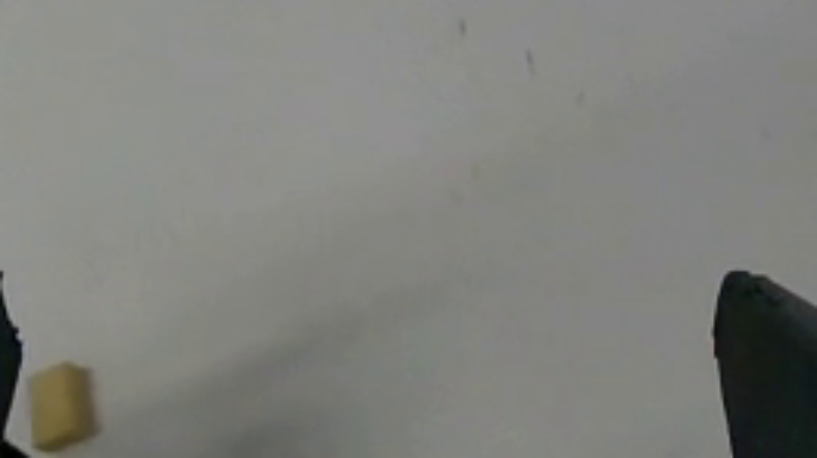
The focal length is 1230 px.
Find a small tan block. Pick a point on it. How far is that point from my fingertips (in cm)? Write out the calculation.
Where the fingertips would meet: pixel (359, 307), depth ≈ 14.9 cm
Small tan block: pixel (63, 391), depth ≈ 51.4 cm
Ahead = object depth − fingertip depth = 51.4 − 14.9 = 36.5 cm
Right of the fingertips ≈ -13.9 cm
Down from the fingertips ≈ 8.2 cm
Distance = √(ahead² + right² + down²) = √(36.5² + (-13.9)² + 8.2²) = 39.9 cm
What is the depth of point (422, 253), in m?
0.482
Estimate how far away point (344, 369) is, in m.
0.475
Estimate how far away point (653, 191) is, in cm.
45.2
